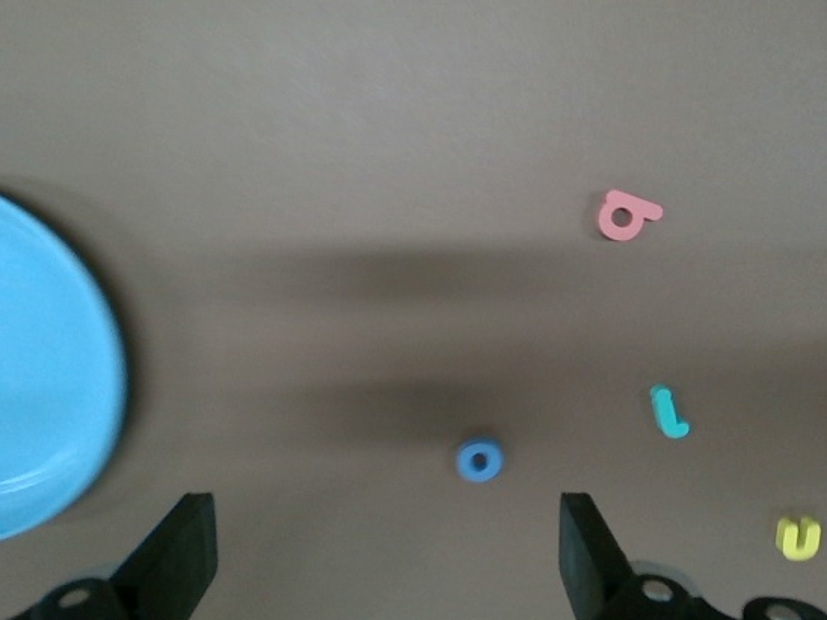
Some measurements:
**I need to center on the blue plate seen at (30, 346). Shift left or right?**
left

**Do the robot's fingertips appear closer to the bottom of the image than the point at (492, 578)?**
no

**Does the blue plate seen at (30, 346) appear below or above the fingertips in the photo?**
above

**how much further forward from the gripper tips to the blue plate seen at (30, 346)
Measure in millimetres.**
142

